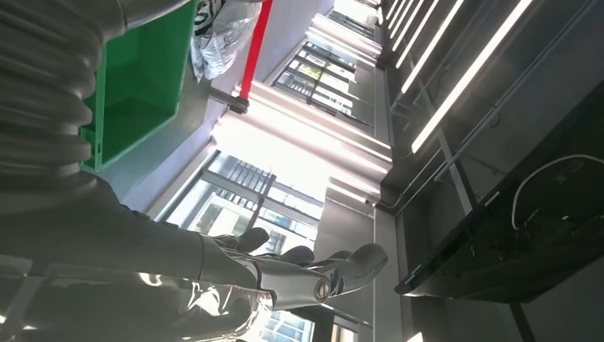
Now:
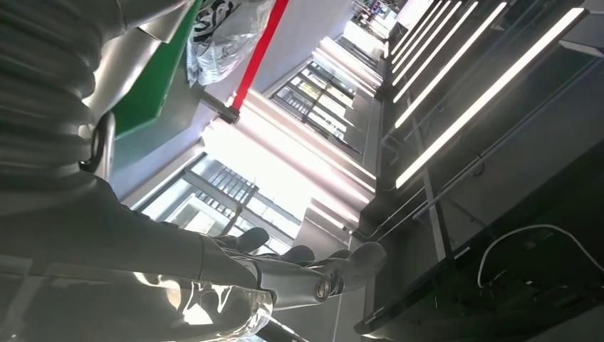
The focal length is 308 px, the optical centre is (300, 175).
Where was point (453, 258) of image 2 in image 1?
[483, 205]
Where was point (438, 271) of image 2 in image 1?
[470, 220]
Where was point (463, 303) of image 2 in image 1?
[499, 248]
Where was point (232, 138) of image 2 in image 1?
[242, 131]
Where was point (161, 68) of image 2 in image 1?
[171, 65]
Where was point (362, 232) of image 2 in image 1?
[385, 203]
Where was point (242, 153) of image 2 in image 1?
[254, 144]
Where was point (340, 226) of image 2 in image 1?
[363, 200]
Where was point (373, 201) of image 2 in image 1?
[391, 170]
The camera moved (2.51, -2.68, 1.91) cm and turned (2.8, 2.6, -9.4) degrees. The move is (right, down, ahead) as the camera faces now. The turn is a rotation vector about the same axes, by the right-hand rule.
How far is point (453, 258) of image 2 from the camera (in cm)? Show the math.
Same point in image 1: (483, 205)
Lens distortion: small
Corrected for the turn = (483, 205) rotated by (-2.8, -2.6, 9.4) degrees = (458, 247)
Disparity in y = 247 - 258 = -11 px
Pixels from centre = 247 - 175 = 72 px
Depth = (focal length * move down - pixels from centre * move ahead) / disparity = (308 * (-2.68) - 72 * 1.91) / (-11) = (-825.44 - 137.52) / (-11) = -962.96 / (-11) = 87.5 cm
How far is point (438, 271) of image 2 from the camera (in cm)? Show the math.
Same point in image 1: (470, 220)
Lens distortion: small
Corrected for the turn = (470, 220) rotated by (-2.8, -2.6, 9.4) degrees = (443, 260)
Disparity in y = 260 - 271 = -11 px
Pixels from centre = 260 - 175 = 85 px
Depth = (focal length * move down - pixels from centre * move ahead) / disparity = (308 * (-2.68) - 85 * 1.91) / (-11) = (-825.44 - 162.35) / (-11) = -987.79 / (-11) = 89.8 cm
